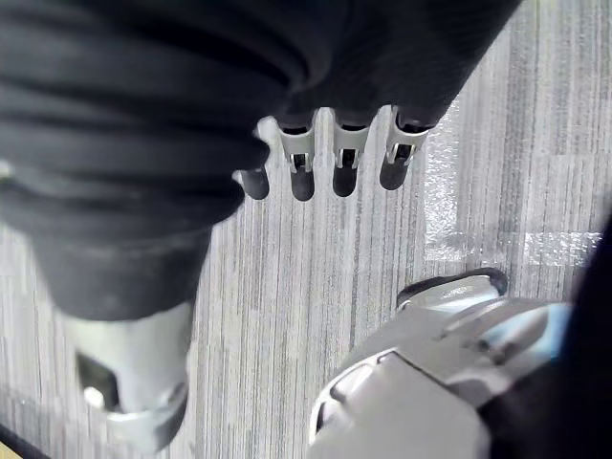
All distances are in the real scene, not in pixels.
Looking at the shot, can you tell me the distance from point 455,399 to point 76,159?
14.2 centimetres

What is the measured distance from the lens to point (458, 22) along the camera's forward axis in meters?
0.063

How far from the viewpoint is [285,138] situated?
133mm

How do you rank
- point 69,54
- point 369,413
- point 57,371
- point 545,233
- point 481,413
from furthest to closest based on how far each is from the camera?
point 57,371
point 545,233
point 369,413
point 481,413
point 69,54

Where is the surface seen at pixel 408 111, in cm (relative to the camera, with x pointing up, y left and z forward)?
(4.5, -3.8, 10.0)

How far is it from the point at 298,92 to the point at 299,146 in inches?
2.51

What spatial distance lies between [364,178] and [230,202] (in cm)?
47.2

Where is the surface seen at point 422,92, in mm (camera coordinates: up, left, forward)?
(44, -37, 86)

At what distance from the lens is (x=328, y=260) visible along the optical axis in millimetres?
532

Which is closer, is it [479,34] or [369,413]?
[479,34]

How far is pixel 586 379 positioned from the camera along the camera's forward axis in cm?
13.2

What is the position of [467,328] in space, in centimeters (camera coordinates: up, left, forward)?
(-5.1, -9.8, 16.8)

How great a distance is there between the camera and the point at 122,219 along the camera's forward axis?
0.171ft

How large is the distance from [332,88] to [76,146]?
0.214 feet

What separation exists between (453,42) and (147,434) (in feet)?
0.398

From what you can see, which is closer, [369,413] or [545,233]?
[369,413]

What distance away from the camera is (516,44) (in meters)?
0.424

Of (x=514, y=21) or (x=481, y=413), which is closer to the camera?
(x=481, y=413)

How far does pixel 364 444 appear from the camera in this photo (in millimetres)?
149

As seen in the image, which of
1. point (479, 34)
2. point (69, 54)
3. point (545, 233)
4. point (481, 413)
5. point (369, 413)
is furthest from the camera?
point (545, 233)

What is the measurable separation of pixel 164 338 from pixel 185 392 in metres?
0.029

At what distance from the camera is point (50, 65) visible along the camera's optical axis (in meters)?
0.042

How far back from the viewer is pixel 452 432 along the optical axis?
13.9 cm
